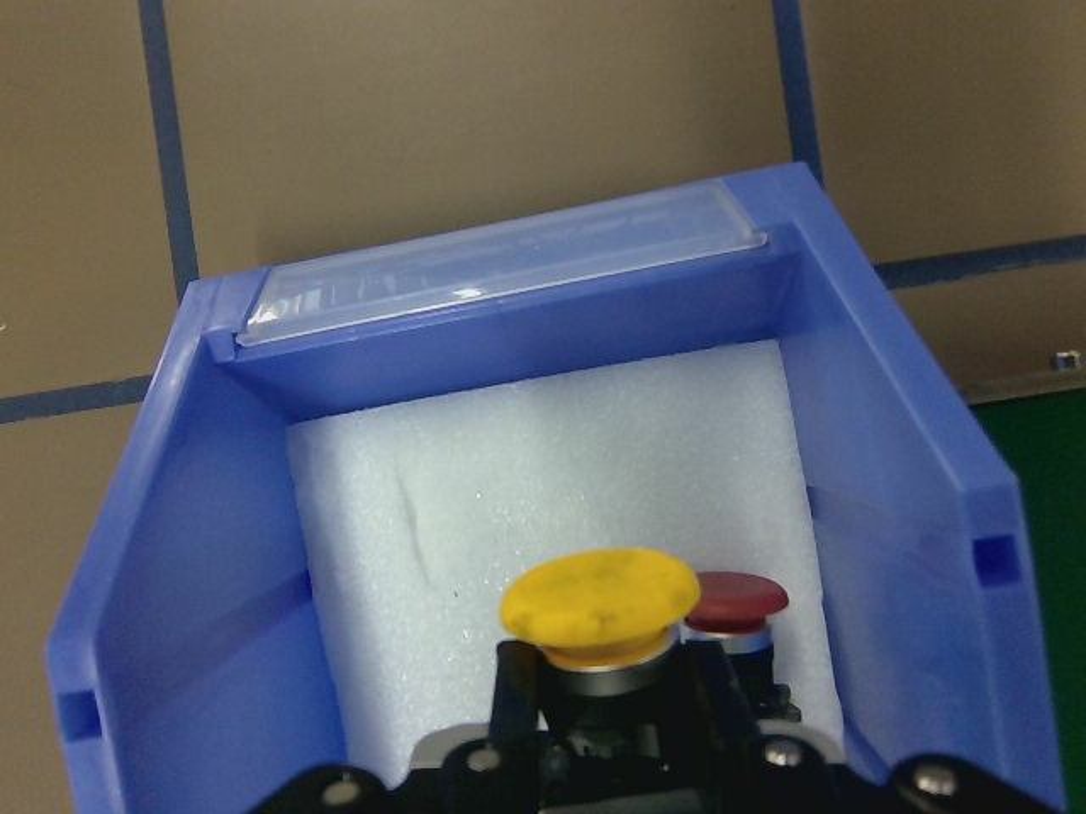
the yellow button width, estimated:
3.9 centimeters
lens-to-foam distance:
27.5 centimeters
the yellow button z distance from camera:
14.9 centimeters
